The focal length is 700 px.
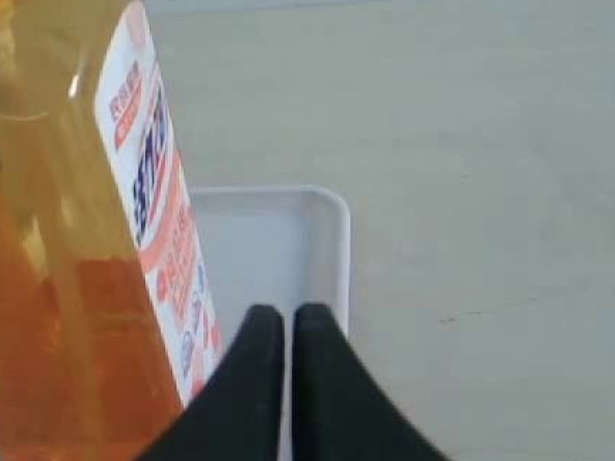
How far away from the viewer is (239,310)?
0.355 meters

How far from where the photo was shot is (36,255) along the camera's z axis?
193mm

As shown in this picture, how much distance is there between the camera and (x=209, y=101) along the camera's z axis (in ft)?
1.702

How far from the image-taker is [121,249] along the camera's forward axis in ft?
0.652

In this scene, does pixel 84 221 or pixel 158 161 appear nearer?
pixel 84 221

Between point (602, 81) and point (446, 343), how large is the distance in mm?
263

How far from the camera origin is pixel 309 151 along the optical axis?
1.504 ft

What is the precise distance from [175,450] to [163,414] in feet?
0.568

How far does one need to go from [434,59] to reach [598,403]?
310 millimetres

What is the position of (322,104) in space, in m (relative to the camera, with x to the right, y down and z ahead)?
(0.011, -0.091, 0.501)

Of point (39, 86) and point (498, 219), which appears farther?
point (498, 219)

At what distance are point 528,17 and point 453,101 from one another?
0.145m

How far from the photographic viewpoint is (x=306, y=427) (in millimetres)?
88

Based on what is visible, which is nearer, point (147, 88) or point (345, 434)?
point (345, 434)

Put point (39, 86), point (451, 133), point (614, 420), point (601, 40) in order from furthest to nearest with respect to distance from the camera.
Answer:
point (601, 40), point (451, 133), point (614, 420), point (39, 86)

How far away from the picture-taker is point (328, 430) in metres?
0.081

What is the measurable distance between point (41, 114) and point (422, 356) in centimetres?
21.6

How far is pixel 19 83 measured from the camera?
167mm

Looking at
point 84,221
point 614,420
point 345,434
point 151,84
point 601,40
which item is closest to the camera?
point 345,434

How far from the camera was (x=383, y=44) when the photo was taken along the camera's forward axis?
56.2 cm

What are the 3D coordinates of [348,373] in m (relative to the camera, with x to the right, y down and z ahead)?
(0.005, 0.019, 0.094)

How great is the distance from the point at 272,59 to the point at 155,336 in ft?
1.249

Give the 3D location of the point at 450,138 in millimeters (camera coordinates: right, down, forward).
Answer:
(93, -60, 455)
